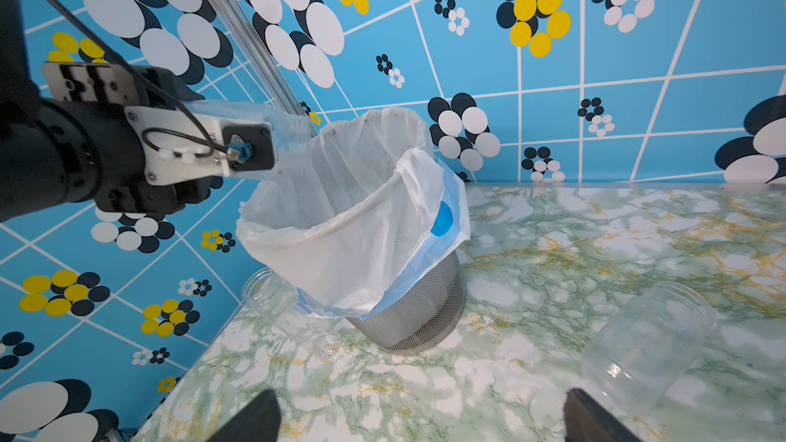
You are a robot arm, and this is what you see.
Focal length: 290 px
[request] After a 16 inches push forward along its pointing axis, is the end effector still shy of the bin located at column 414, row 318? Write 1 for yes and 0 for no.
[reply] 0
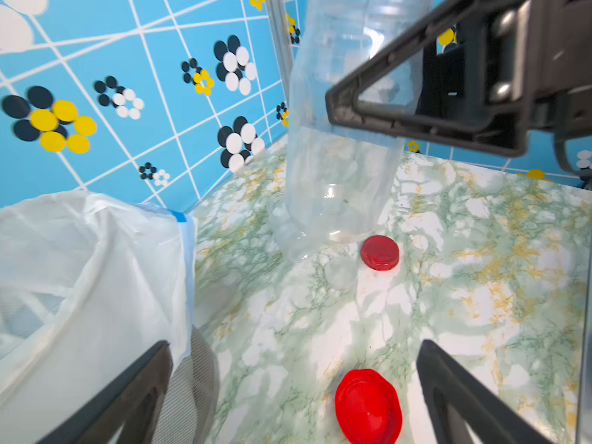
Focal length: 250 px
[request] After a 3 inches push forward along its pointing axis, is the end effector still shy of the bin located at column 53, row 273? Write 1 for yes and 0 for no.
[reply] 1
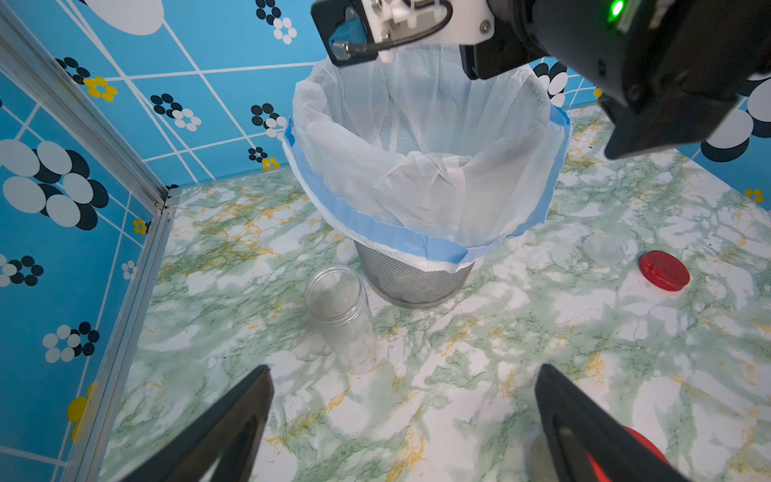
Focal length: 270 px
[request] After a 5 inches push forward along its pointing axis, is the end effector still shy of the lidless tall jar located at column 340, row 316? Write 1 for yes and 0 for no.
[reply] 0
